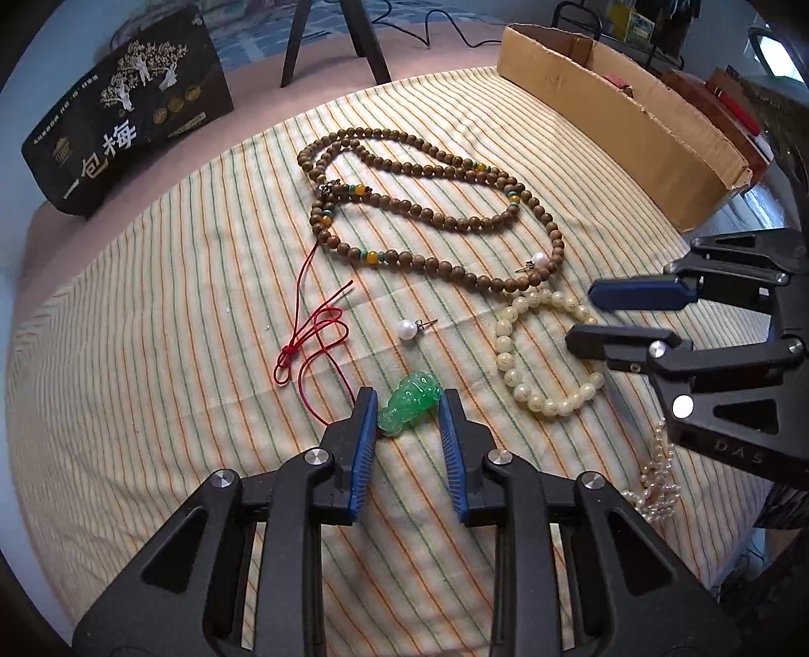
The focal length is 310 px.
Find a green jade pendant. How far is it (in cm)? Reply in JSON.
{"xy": [410, 410], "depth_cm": 12.0}
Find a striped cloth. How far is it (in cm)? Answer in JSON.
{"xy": [152, 379], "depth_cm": 12.5}
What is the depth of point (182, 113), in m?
0.200
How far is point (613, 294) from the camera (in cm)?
13.1
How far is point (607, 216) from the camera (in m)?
0.166
